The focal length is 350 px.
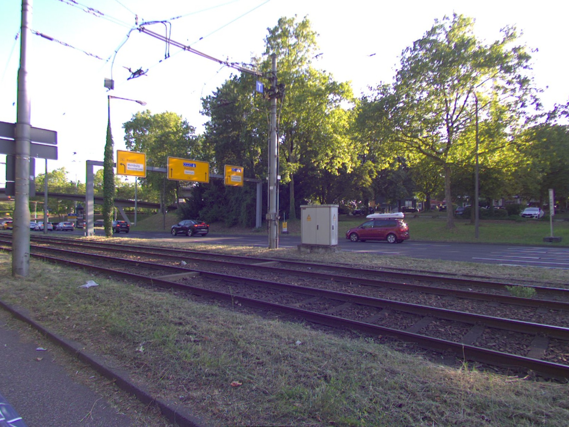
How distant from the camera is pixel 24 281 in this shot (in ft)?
24.2

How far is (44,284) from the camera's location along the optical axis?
22.7 ft

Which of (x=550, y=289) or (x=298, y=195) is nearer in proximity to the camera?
(x=550, y=289)

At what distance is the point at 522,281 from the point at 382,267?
3.34m

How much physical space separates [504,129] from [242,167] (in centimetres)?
2770

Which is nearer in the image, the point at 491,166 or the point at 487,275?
the point at 487,275

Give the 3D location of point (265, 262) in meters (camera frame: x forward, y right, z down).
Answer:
(12.40, -0.68, 1.66)

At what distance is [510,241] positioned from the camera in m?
23.6

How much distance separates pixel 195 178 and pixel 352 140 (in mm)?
14902

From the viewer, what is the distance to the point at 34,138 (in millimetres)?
8450

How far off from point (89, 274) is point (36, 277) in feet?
6.43

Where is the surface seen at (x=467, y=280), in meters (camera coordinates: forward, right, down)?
(8.44, 4.21, 1.51)

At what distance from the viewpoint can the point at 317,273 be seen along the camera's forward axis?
33.9 feet

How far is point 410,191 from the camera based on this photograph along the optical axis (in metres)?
66.4

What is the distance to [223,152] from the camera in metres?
46.7

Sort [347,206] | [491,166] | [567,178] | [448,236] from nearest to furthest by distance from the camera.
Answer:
1. [448,236]
2. [491,166]
3. [347,206]
4. [567,178]

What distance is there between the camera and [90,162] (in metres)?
26.5

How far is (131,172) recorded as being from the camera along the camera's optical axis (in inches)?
1131

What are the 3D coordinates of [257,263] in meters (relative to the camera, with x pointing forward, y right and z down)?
(12.45, -0.97, 1.70)

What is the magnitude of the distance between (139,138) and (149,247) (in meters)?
55.4

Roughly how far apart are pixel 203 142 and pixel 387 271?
1829 inches

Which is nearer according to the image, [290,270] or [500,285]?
[500,285]

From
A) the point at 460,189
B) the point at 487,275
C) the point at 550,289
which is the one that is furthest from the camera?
the point at 460,189
